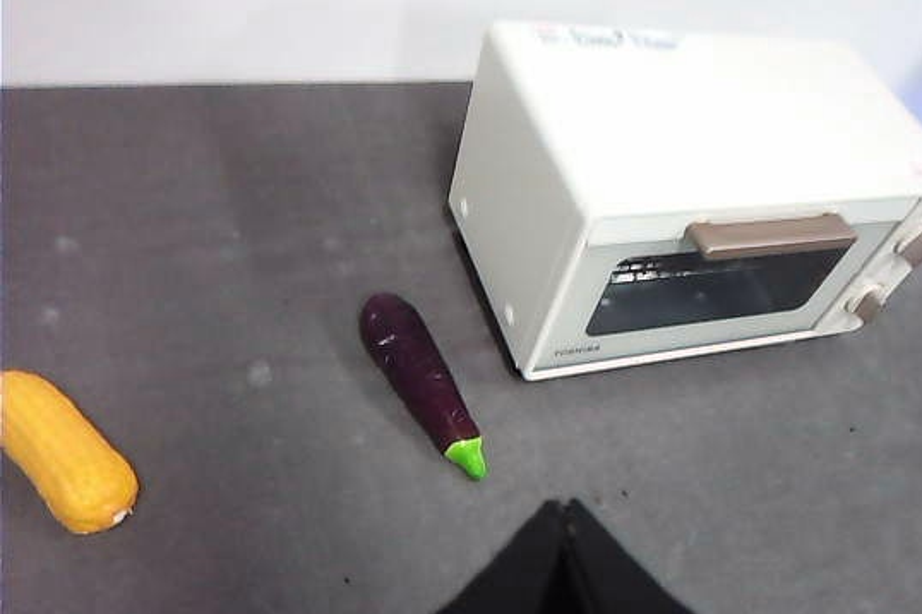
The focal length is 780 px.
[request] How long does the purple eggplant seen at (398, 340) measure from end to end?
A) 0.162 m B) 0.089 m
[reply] A)
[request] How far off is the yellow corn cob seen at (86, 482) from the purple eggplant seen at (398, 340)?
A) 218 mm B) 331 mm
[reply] A)
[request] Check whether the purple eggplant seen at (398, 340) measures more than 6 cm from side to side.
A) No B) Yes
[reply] A)
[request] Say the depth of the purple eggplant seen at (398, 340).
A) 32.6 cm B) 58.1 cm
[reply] B)
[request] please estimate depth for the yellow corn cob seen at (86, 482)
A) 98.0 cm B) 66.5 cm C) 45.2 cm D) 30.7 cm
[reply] C)
